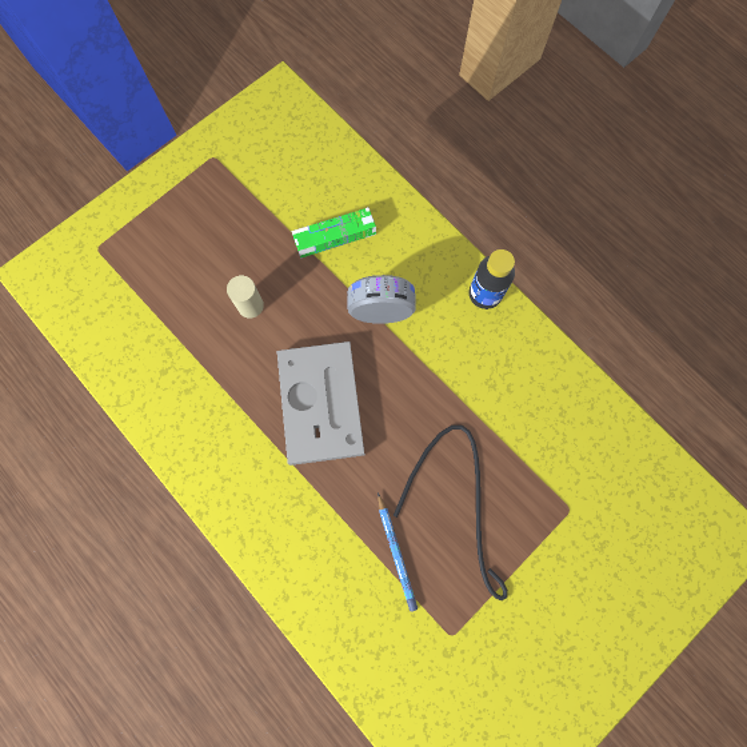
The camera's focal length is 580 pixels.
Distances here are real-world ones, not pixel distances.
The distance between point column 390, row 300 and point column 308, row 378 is 14.2 cm.
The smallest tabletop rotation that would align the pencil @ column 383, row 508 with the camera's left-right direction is 73°.
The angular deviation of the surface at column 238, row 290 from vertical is 90°.
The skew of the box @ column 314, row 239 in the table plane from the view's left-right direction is 19°.
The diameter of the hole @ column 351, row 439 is 1.4 cm.
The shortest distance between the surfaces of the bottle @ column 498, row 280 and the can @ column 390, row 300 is 7.7 cm.
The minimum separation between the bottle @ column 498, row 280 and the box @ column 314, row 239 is 14.8 cm.
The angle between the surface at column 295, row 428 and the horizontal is 0°.
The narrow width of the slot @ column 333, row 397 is 1.7 cm.
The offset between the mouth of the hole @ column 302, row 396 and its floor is 0.8 cm.
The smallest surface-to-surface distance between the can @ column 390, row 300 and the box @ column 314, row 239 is 8.1 cm.
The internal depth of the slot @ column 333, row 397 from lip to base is 0.4 cm.
